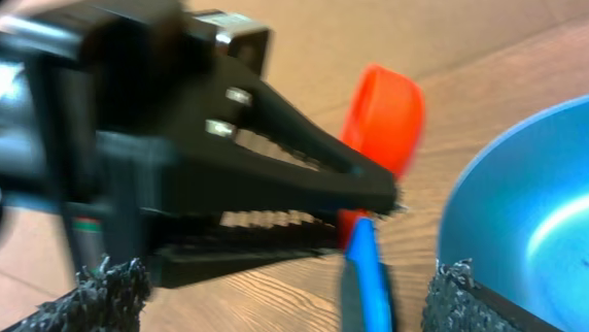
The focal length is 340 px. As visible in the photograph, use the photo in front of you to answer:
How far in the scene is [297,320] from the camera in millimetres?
426

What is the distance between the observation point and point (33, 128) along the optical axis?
0.269 feet

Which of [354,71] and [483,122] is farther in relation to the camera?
[354,71]

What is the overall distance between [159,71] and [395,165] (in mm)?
87

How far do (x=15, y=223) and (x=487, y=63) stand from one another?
866mm

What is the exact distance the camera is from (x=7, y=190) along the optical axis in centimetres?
9.3

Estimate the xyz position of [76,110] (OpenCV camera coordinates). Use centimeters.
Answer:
(-5.0, -1.3, 7.6)

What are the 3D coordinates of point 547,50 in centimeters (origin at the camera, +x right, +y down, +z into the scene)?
(28.6, -13.1, 37.5)

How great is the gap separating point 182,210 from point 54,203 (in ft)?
0.127

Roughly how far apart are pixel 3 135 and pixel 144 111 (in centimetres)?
3.8

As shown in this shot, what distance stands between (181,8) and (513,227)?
0.827 feet

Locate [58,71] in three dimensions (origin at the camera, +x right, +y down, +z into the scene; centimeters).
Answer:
(-5.1, -2.0, 7.0)

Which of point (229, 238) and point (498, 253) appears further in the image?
point (498, 253)

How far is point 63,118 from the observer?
0.076 m

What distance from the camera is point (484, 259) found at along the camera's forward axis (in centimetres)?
22.5

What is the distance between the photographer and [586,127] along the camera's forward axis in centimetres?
20.8

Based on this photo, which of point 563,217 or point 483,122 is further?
point 483,122

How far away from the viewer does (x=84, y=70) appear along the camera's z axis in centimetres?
7.1

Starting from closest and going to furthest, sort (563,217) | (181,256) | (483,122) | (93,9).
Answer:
(93,9) < (181,256) < (563,217) < (483,122)

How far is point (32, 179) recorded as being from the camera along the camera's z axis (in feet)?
0.296

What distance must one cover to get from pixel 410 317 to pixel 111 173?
1.023 feet

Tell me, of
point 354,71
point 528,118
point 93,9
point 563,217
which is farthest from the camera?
point 354,71

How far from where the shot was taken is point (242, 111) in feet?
0.357
